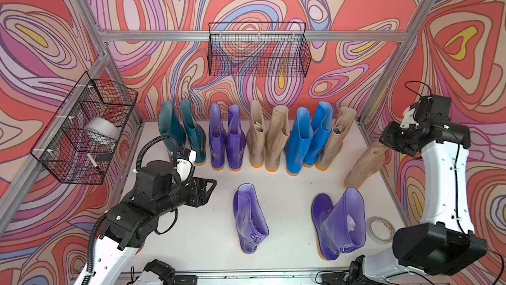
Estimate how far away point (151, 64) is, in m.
1.022
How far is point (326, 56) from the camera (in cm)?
101.1
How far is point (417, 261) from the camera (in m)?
0.450
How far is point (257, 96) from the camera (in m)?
1.166
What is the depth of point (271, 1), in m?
0.859
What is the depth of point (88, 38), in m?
0.867
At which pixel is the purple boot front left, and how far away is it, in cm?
(253, 227), 60.6 cm
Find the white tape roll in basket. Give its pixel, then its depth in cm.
(99, 125), 75.6 cm
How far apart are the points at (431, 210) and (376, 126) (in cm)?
80.0
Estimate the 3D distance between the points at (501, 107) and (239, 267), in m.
0.867
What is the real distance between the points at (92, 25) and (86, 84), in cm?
23.4
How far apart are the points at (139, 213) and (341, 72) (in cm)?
99.4
